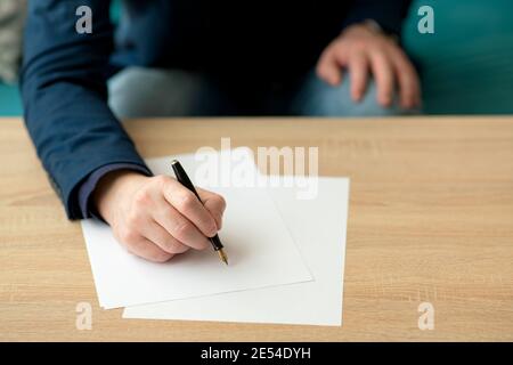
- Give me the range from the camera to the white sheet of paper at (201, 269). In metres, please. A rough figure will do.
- 1.15 metres
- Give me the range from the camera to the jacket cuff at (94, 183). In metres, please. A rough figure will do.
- 1.23 metres
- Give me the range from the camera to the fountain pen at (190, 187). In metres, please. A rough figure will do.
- 1.15 metres
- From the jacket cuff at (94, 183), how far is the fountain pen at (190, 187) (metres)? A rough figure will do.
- 0.14 metres
